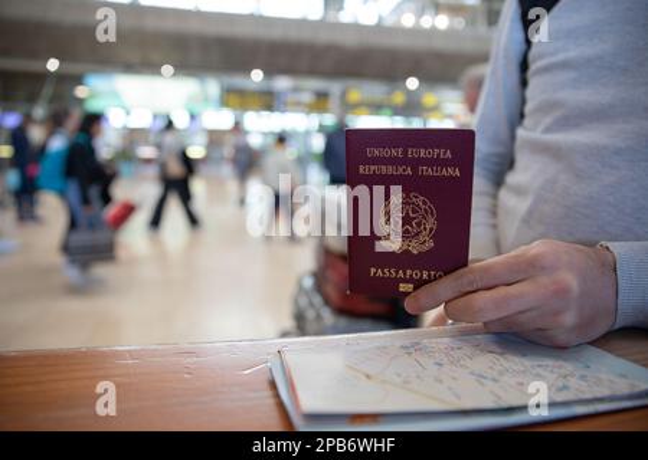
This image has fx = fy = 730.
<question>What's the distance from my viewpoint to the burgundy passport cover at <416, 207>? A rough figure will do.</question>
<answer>53 centimetres</answer>
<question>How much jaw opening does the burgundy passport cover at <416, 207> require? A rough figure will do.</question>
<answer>9 centimetres</answer>
